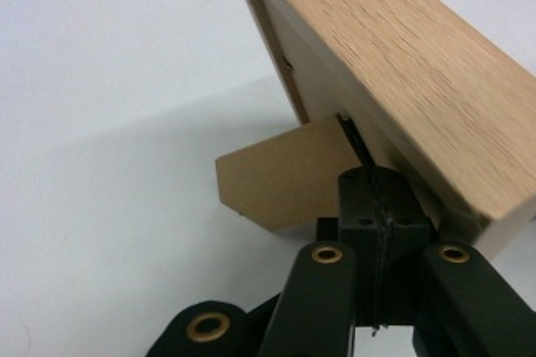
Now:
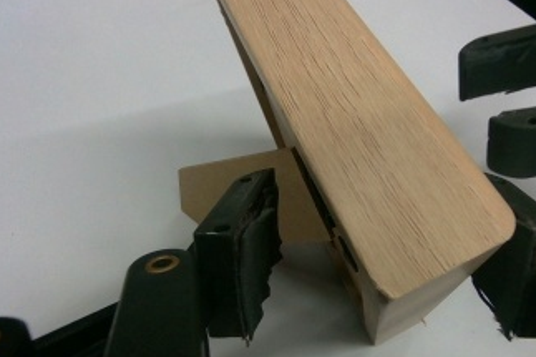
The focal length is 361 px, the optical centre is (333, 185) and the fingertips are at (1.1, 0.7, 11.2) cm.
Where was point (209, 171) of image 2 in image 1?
[249, 155]
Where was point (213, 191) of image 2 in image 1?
[254, 175]
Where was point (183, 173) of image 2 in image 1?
[220, 163]
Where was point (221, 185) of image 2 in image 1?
[264, 167]
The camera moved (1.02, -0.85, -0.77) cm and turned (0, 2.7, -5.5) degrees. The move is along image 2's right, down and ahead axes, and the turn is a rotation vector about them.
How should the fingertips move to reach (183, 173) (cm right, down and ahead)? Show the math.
In image 1: (220, 163)
Lens distortion: small
With the camera's turn undone = (220, 163) rotated by (0, -2.7, 5.5) degrees = (204, 151)
Parallax in y = 151 - 173 = -22 px
Pixels from centre = 151 - 185 = -34 px
Depth = (focal length · move down - pixels from centre · move ahead) / parallax = (361 · (-0.85) - (-34) · (-0.77)) / (-22) = (-306.85 - 26.18) / (-22) = -333.03 / (-22) = 15.1 cm
Right of the camera = (x - centre x) · depth / focal length = (183 - 333) · 15.1 / 361 = -6.3 cm
Down from the camera = (y - centre y) · depth / focal length = (173 - 185) · 15.1 / 361 = -0.5 cm
From the fingertips = (right, down, depth) - fingertips = (-6.3, -0.5, 15.1) - (1.1, 0.7, 11.2) = (-7.4, -1.2, 3.9) cm
Would the fingertips close on that exact spot? no
